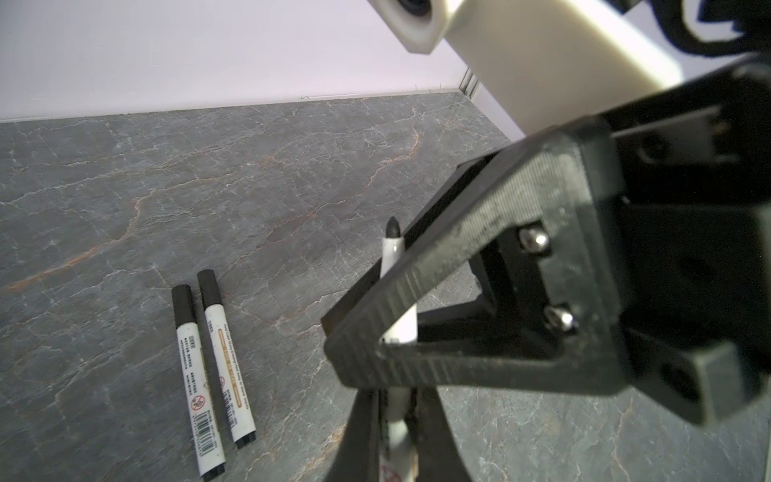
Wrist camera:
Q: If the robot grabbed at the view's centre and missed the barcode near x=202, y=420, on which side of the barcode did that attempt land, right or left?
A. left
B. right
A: B. right
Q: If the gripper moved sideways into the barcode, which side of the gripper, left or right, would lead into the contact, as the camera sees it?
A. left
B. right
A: A. left
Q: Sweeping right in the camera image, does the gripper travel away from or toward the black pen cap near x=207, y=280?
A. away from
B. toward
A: A. away from
